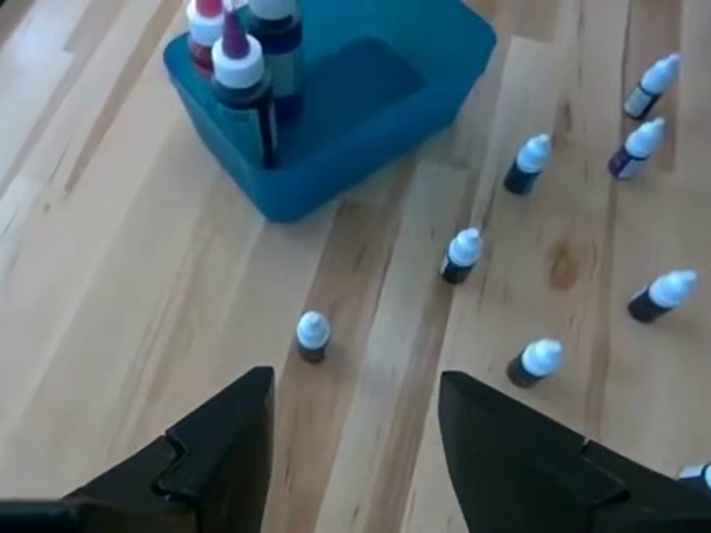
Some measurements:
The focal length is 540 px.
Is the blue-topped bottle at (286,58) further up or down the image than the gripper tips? up
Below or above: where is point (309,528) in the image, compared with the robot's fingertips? below
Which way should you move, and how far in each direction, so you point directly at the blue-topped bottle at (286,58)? left 31 mm, then up 85 mm
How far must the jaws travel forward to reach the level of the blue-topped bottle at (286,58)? 276 mm
